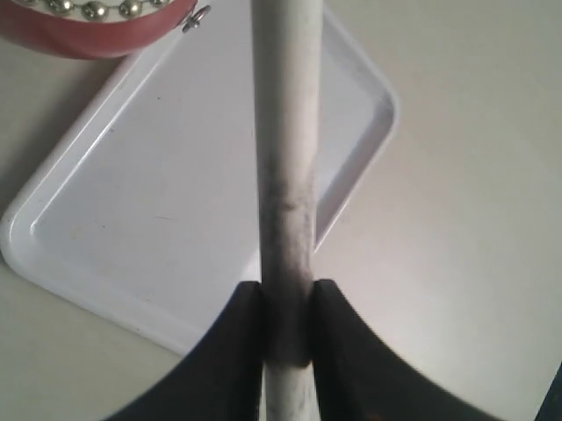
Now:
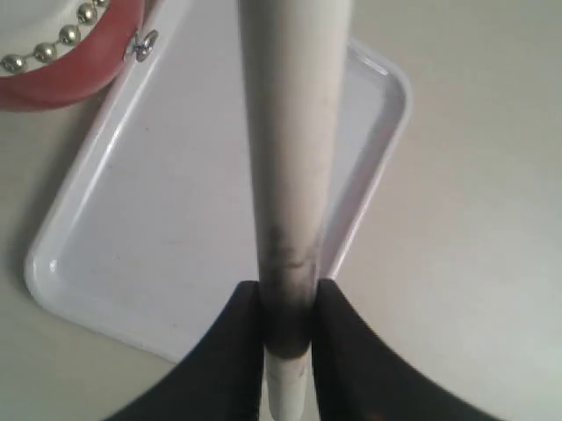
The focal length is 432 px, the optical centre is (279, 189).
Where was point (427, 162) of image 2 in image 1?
[398, 175]
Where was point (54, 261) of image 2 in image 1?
[34, 222]
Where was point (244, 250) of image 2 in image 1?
[232, 234]
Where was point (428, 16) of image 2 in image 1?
[422, 43]
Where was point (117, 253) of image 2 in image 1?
[105, 223]
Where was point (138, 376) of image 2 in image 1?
[108, 351]
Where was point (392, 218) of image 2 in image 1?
[362, 221]
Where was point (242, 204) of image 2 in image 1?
[238, 190]
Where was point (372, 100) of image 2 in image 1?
[366, 110]
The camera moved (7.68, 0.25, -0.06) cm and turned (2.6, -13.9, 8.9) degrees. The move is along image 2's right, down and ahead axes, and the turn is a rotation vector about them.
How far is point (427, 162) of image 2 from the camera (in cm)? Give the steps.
In image 1: (398, 175)
Lens distortion: small
With the camera's turn undone = (398, 175) rotated by (-2.6, 13.9, -8.9) degrees = (518, 165)
Shift in x = 518 - 427 = 91 px
Pixels from centre = 518 - 279 = 239 px
Depth = (focal length · move right - pixels from centre · move ahead) / shift = (432 · 7.68 - 239 · (-0.06)) / 91 = (3317.76 - (-14.34)) / 91 = 3332.1 / 91 = 36.6 cm
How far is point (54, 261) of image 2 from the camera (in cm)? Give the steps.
In image 1: (34, 222)
Lens distortion: small
With the camera's turn undone = (34, 222) rotated by (-2.6, 13.9, -8.9) degrees = (165, 264)
Shift in x = 165 - 54 = 111 px
Pixels from centre = 165 - 279 = -114 px
Depth = (focal length · move right - pixels from centre · move ahead) / shift = (432 · 7.68 - (-114) · (-0.06)) / 111 = (3317.76 - 6.84) / 111 = 3310.92 / 111 = 29.8 cm
